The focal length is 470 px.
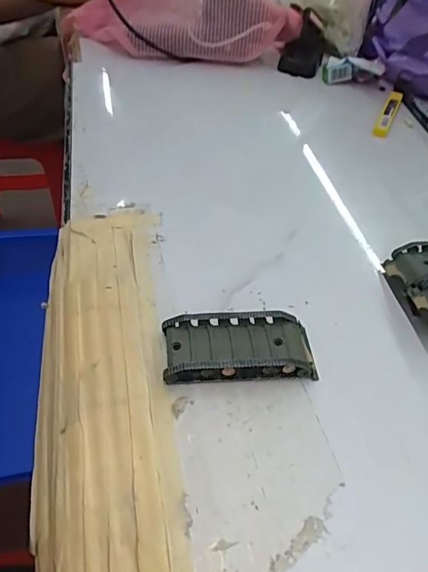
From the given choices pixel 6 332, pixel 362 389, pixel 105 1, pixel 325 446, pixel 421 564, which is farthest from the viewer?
pixel 6 332

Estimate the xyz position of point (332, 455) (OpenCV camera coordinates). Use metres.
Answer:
(0.068, 0.098, 0.270)

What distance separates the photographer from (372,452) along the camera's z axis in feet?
0.897

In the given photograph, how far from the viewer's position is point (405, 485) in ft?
0.863

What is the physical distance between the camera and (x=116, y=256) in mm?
361

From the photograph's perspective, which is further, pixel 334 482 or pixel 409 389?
pixel 409 389

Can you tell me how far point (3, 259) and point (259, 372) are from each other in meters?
0.568

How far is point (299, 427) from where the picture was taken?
0.919ft

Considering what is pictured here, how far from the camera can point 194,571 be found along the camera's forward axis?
0.223 metres

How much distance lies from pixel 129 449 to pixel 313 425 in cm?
11.0

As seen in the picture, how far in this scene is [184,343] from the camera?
301 millimetres

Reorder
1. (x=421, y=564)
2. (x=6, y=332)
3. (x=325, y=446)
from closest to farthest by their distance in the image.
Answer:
(x=421, y=564) → (x=325, y=446) → (x=6, y=332)

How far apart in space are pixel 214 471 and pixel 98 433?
0.067 m

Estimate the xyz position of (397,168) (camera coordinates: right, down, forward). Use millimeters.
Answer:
(270, -172, 691)

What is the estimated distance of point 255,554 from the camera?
0.231m

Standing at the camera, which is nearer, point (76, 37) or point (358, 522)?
point (358, 522)

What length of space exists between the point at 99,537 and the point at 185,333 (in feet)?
0.415

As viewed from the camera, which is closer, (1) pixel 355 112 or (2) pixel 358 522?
(2) pixel 358 522

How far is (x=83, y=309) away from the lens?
1.043 feet

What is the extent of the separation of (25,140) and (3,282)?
0.349 metres

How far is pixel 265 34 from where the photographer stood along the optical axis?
0.605m

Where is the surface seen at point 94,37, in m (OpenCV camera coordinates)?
(-0.166, -0.344, 0.646)

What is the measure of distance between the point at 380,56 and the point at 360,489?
0.572 meters
